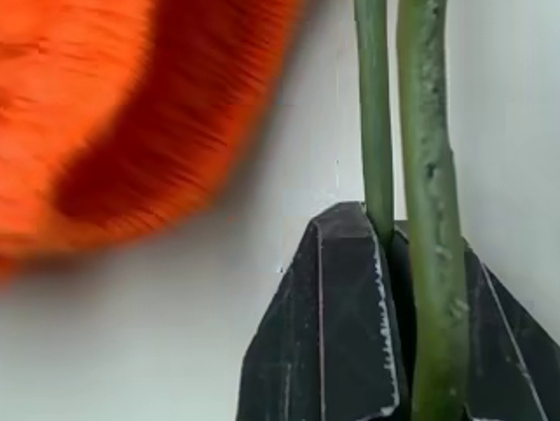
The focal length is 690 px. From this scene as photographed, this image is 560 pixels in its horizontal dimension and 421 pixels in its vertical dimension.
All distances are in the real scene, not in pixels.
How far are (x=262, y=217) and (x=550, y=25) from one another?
60mm

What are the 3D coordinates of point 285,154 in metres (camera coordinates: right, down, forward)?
(0.001, -0.010, 0.124)

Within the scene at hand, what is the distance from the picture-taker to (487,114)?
0.378 ft

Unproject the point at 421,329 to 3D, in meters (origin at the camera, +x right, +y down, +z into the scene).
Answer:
(0.013, 0.011, 0.063)

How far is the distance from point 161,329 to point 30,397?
3.1 centimetres

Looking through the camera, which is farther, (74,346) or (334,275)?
(74,346)

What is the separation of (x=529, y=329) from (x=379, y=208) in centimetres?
2.6

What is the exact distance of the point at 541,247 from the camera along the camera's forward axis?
11.0 centimetres

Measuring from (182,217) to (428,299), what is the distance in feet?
0.234

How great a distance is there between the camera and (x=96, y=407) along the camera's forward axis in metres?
0.135

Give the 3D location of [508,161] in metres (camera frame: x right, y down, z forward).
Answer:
(0.038, -0.008, 0.113)

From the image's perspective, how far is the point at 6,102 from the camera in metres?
0.120

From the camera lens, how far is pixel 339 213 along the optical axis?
0.082 m

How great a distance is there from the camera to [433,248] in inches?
2.45

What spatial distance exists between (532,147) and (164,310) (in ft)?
0.235

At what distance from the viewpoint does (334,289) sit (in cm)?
7.1

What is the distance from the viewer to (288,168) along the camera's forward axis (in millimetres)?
124

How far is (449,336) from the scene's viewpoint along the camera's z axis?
0.061 m
